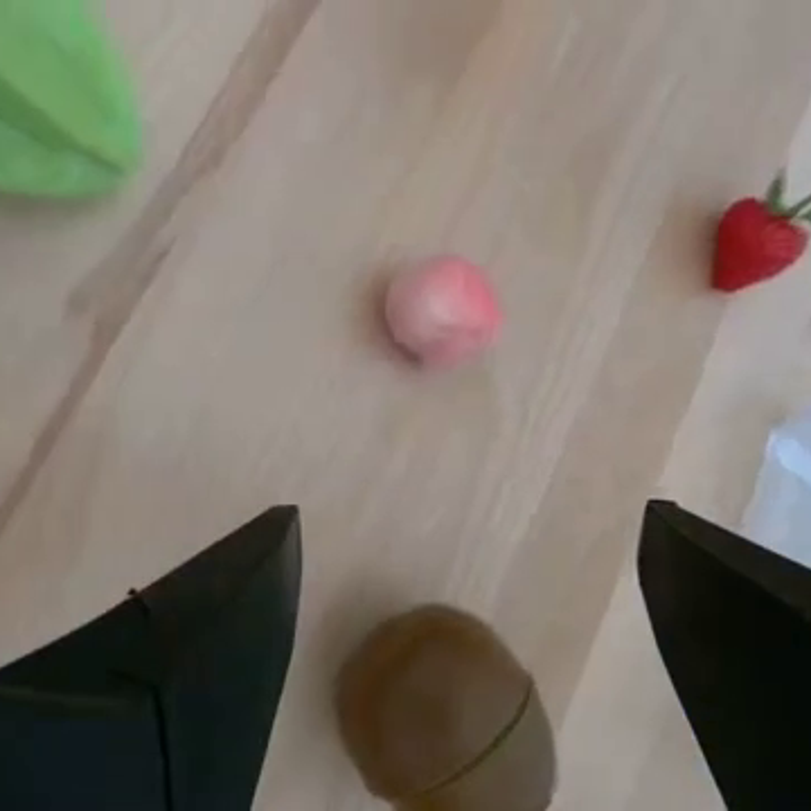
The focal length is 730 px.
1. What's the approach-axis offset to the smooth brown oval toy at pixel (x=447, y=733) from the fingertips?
Around 4.3 centimeters.
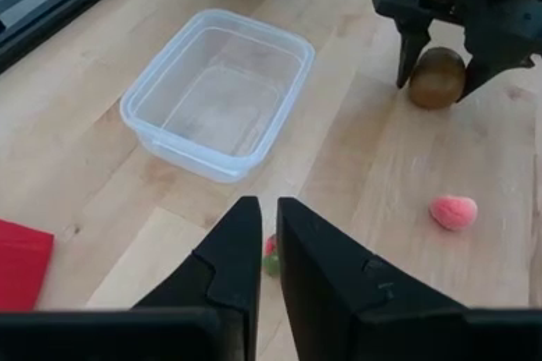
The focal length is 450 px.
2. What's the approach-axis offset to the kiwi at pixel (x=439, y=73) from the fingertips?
Around 33.2 centimeters.
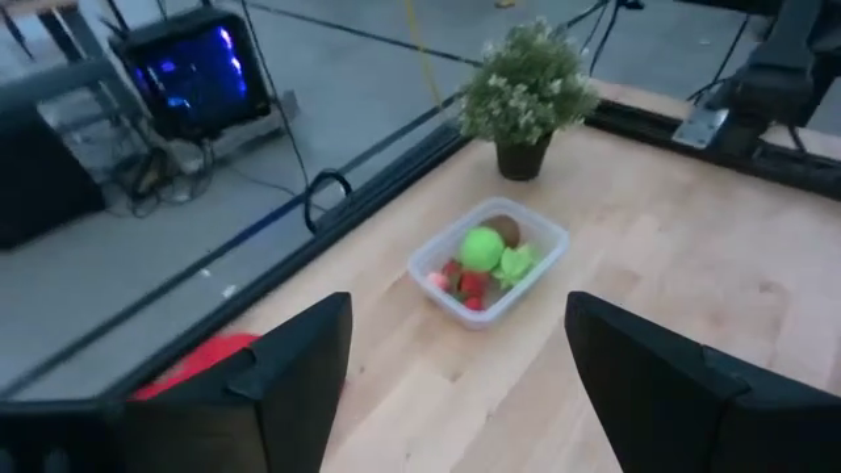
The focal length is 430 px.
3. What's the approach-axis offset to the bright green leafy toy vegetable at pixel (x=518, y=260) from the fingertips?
Around 35.1 centimeters.
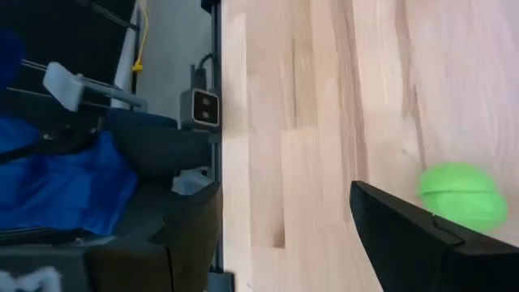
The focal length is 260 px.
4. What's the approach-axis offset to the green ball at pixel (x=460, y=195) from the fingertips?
Around 5.8 centimeters.
